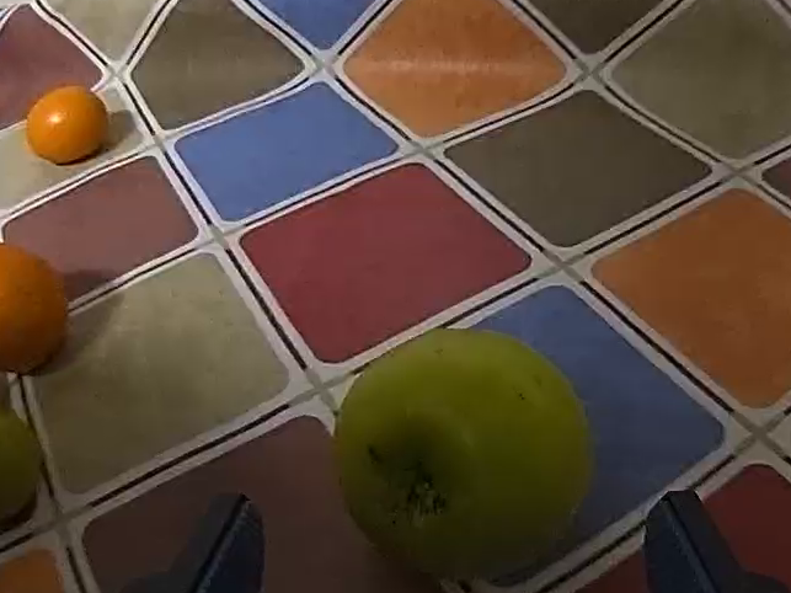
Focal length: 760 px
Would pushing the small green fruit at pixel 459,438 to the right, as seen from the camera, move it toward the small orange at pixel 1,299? no
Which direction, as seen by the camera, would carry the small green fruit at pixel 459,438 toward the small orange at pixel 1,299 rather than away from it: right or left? left
